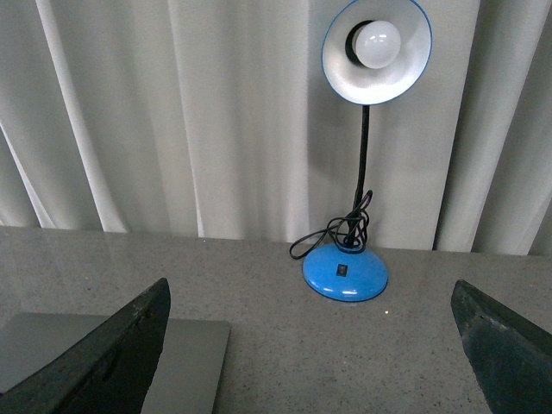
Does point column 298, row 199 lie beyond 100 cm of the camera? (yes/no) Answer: no
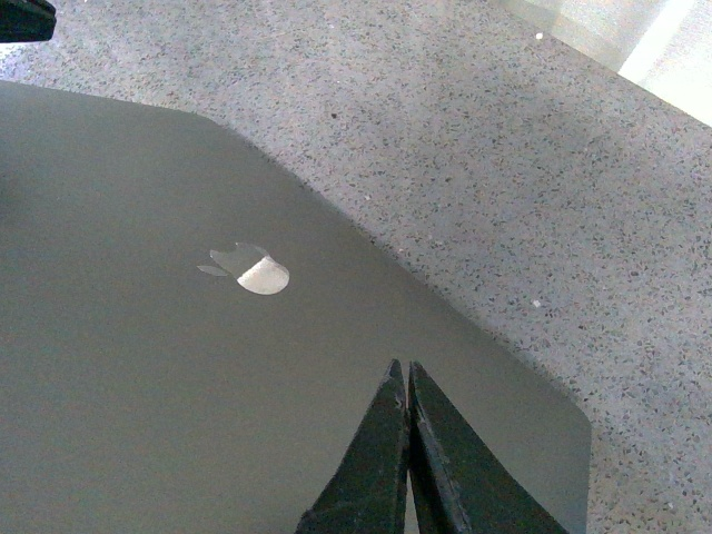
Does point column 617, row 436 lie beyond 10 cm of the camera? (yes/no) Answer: yes
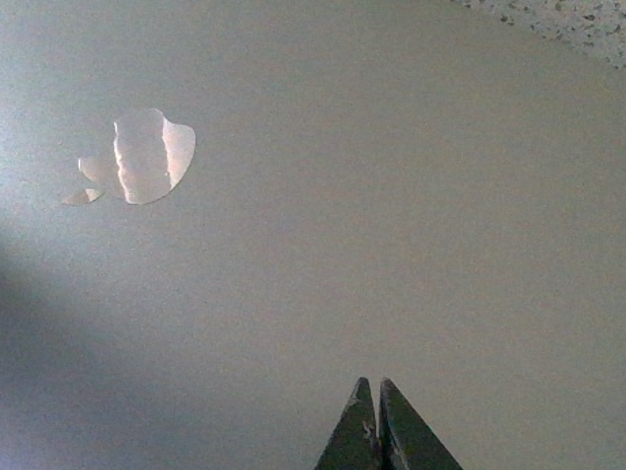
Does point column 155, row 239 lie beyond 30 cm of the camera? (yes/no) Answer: no
